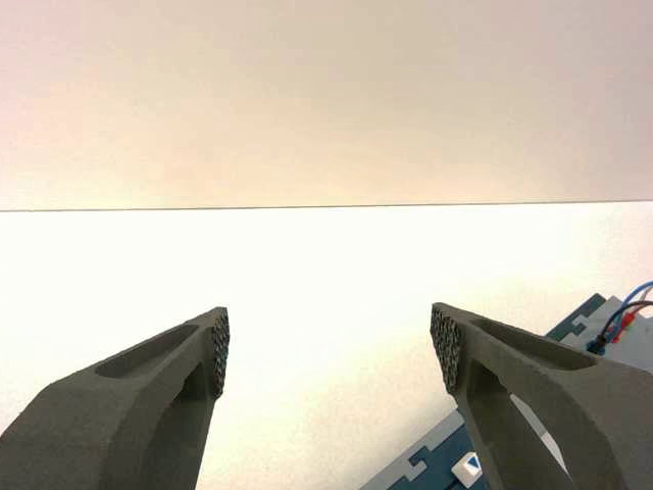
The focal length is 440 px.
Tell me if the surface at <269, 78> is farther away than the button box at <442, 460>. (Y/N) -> Y
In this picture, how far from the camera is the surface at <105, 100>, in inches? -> ~16.9 inches
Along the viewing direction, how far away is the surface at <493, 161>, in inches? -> ~20.9 inches
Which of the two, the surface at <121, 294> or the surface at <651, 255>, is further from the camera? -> the surface at <651, 255>
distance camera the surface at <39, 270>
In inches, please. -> ~17.5 inches
